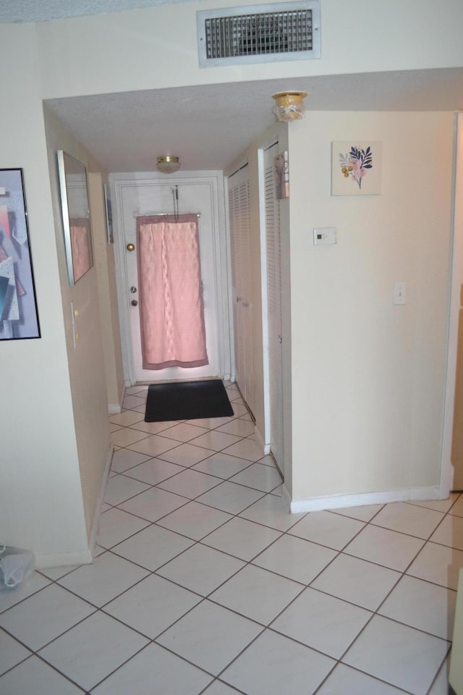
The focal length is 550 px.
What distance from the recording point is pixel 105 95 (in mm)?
2025

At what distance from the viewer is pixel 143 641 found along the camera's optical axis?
2053mm

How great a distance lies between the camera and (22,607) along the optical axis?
2.26 metres

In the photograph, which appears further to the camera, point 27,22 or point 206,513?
point 206,513

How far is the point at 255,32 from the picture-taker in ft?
6.38

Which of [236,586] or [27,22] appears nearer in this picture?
[27,22]

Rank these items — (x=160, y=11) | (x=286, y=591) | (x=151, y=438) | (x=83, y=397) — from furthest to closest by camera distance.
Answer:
(x=151, y=438) > (x=83, y=397) > (x=286, y=591) > (x=160, y=11)

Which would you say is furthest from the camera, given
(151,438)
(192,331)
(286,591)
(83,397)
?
(192,331)

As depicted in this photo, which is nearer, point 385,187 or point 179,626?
point 179,626

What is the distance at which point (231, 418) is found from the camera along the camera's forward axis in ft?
14.1

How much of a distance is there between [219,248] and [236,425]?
70.3 inches

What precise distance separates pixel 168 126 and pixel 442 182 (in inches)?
53.0

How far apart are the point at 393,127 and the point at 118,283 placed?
122 inches

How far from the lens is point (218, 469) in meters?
3.46

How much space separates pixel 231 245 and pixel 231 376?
127 cm

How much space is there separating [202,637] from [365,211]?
198 centimetres

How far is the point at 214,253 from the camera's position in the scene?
5.11m

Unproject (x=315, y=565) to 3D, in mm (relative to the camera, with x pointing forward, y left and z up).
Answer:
(2461, -377, -983)

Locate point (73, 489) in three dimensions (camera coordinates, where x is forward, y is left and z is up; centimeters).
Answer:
(248, 72, -64)

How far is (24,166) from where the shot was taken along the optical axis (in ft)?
7.11

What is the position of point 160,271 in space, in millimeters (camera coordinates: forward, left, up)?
(5008, 654, 693)

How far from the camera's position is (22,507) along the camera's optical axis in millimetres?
2473

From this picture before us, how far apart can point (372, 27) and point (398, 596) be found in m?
2.19
